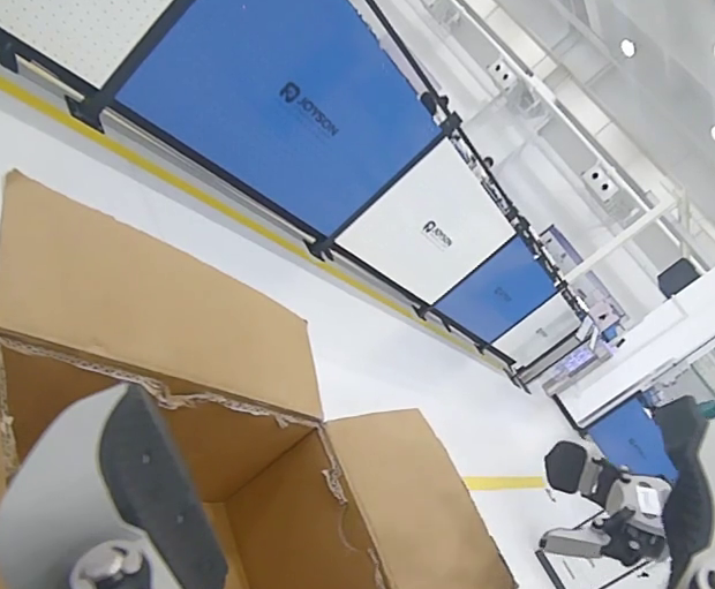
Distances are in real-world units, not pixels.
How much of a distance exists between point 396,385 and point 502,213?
1.519m

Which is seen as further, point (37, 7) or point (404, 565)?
point (37, 7)

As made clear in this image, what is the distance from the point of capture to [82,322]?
15.33 inches

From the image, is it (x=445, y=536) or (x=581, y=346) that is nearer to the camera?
(x=445, y=536)

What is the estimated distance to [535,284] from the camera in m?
4.535

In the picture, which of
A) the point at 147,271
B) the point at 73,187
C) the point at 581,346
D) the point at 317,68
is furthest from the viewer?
the point at 581,346

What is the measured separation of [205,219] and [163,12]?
782mm

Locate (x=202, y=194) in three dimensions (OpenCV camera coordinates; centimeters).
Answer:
(-71.9, -45.7, 278.5)

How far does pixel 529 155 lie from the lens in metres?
6.157

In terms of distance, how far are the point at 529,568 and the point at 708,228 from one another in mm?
4474

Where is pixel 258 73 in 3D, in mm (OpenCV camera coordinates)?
(-411, -924, 2580)

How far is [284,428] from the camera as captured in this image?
0.531 meters

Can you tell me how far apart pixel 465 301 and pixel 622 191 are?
2.779 meters

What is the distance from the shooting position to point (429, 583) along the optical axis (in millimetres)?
461

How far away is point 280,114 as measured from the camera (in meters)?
2.737

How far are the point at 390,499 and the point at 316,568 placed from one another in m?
0.097

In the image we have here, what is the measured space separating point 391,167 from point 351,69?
0.617 m

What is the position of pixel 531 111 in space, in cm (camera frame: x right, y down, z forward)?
(185.4, -194.7, 612.0)

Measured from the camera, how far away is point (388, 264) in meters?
3.713

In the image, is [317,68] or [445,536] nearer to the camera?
[445,536]

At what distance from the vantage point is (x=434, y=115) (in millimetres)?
3085

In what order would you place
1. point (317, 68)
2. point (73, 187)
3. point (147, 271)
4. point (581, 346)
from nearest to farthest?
point (147, 271), point (73, 187), point (317, 68), point (581, 346)

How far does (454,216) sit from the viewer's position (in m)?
3.653
